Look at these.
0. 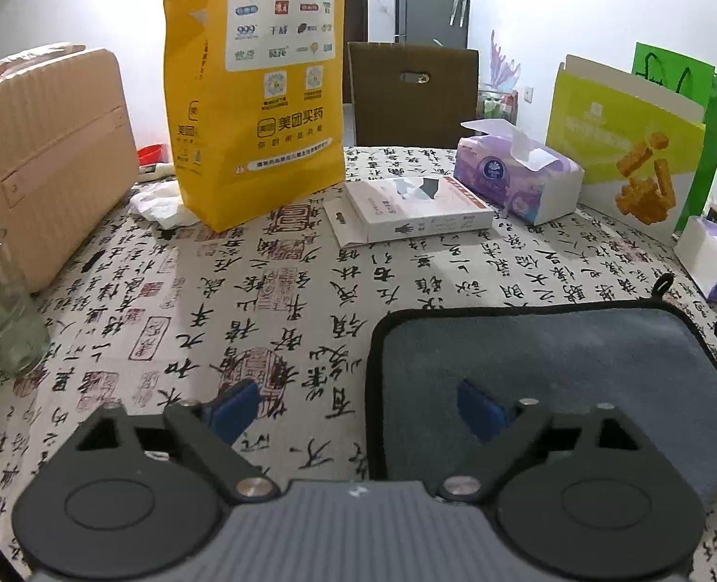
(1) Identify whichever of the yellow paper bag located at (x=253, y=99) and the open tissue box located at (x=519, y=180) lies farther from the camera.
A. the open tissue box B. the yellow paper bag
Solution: A
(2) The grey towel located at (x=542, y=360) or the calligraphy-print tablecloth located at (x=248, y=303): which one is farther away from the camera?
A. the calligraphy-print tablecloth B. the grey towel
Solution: A
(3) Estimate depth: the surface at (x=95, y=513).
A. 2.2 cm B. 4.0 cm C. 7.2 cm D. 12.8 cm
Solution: B
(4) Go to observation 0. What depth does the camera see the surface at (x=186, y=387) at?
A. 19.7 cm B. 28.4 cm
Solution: A
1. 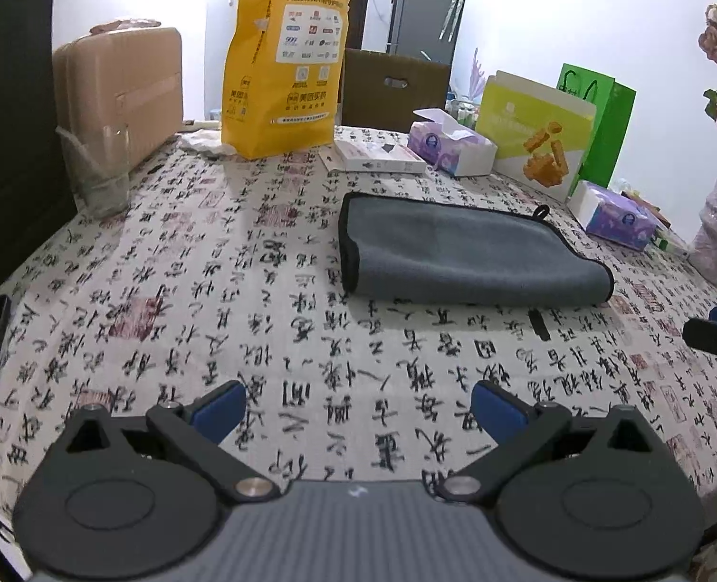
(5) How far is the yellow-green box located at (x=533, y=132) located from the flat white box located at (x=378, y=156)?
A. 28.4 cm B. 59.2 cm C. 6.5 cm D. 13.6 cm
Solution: A
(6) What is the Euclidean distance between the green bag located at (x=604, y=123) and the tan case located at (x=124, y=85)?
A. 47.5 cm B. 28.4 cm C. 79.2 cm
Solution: C
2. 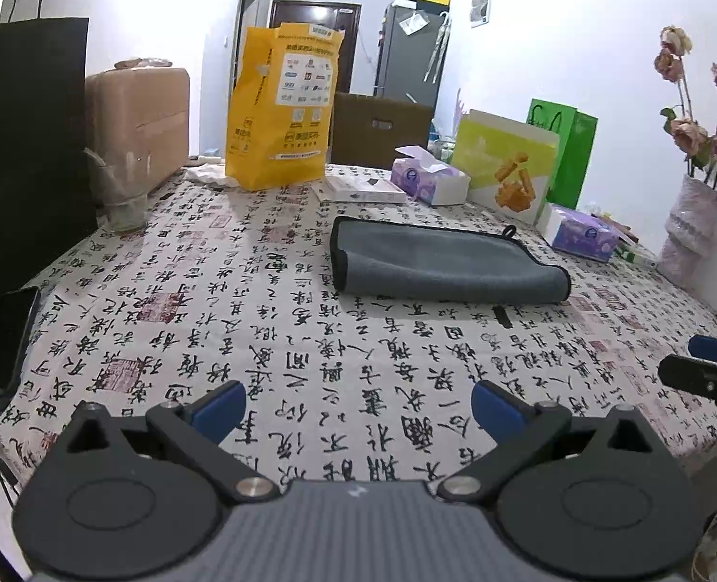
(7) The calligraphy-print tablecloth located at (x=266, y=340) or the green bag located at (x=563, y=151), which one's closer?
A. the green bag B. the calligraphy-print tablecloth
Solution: B
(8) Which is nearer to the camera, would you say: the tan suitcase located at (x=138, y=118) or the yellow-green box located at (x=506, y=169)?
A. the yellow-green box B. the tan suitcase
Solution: B
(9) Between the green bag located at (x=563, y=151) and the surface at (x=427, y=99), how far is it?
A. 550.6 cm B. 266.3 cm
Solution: B
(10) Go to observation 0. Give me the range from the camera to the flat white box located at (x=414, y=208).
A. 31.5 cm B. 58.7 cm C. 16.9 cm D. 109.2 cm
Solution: A
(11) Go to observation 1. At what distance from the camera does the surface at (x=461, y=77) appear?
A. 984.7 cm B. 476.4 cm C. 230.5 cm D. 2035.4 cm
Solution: C
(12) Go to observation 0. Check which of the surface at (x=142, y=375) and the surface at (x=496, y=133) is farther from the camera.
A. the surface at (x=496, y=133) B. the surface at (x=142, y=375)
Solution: A
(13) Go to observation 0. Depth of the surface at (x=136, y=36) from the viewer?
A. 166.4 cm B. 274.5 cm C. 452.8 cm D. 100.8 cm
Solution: A
